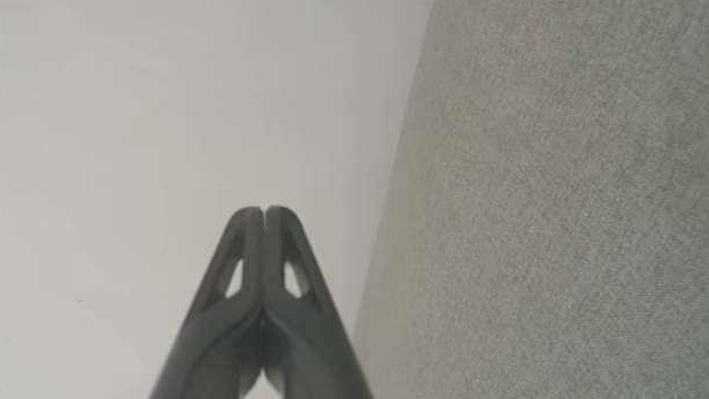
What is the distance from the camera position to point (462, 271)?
31.9 centimetres

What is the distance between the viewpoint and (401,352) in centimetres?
42.1

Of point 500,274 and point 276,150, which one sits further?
point 276,150

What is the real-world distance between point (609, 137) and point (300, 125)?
0.392 m

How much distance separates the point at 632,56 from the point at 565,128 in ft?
0.137

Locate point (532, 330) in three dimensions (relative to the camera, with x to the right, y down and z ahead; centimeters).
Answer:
(7.1, 5.3, 25.5)

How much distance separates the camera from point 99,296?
0.621 metres

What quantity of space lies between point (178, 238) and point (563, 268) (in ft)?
1.490

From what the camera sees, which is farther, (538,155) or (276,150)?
(276,150)

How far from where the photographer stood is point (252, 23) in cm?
50.3

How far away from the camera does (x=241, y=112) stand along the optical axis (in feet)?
1.786

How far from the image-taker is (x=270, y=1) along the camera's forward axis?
1.632 ft

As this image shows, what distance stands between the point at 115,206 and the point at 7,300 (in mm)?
180

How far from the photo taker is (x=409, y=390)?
1.301ft

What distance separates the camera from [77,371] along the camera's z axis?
0.673 m

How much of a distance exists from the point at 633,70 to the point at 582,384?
0.111m

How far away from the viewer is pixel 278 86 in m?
0.541

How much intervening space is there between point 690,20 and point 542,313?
0.123 meters

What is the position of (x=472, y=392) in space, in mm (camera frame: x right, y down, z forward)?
(57, 95, 309)

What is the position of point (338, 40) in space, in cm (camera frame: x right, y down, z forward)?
(-1.5, -15.1, 53.3)

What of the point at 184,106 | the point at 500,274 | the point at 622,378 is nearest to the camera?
the point at 622,378

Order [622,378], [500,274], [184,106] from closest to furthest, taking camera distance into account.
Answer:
[622,378] → [500,274] → [184,106]
